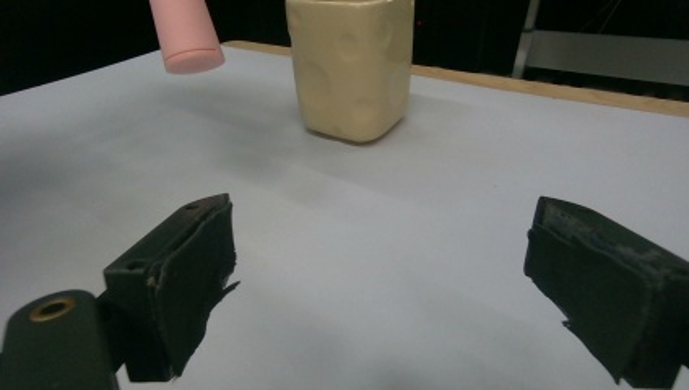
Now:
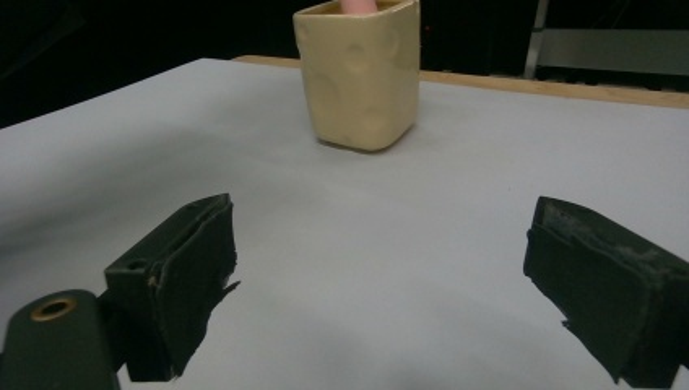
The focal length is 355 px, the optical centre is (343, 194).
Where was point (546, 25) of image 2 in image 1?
[536, 26]
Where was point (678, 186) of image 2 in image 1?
[656, 188]
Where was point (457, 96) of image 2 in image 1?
[447, 92]
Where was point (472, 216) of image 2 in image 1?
[458, 212]
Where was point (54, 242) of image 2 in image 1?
[27, 224]
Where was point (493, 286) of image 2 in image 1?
[476, 281]
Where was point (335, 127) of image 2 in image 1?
[324, 117]
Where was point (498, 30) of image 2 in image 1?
[489, 28]
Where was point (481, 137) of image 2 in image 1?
[470, 133]
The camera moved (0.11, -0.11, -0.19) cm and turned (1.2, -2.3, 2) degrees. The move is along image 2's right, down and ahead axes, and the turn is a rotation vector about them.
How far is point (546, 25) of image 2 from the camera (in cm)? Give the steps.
Match in image 1: (536, 26)
Lens distortion: small
Corrected for the turn = (536, 26) rotated by (-1.2, 2.3, -2) degrees = (547, 24)
Disparity in x = 547 - 546 = 1 px, too small to triangulate
Estimated depth ~ 144.3 cm
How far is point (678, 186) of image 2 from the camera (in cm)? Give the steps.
Match in image 1: (656, 188)
Lens distortion: small
Corrected for the turn = (656, 188) rotated by (-1.2, 2.3, -2) degrees = (682, 184)
Disparity in x = 682 - 678 = 4 px, too small to triangulate
Estimated depth ~ 22.9 cm
